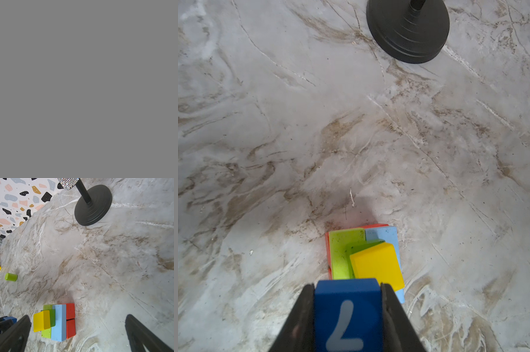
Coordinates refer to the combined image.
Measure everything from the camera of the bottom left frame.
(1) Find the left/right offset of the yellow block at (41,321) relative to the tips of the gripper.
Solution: left by 0.065 m
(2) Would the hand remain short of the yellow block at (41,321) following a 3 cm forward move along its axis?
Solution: yes
